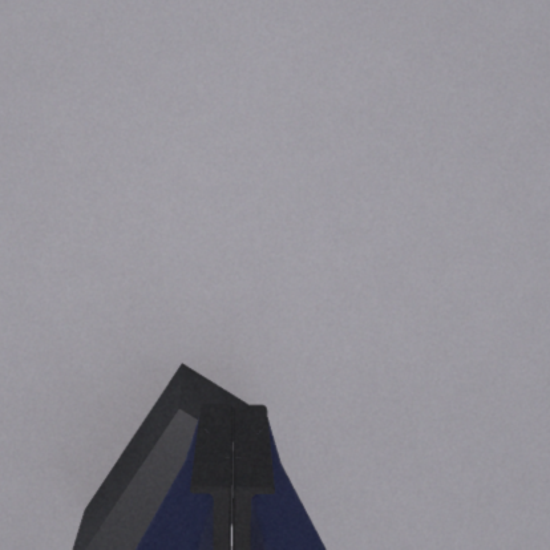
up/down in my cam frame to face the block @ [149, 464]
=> Go down to aim at the block @ [149, 464].
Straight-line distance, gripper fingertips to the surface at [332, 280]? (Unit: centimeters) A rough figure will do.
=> About 9 centimeters from the surface at [332, 280].
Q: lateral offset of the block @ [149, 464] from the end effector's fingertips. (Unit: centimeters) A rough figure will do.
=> Around 2 centimeters left.
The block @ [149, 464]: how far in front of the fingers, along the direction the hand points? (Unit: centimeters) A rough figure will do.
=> 3 centimeters forward.
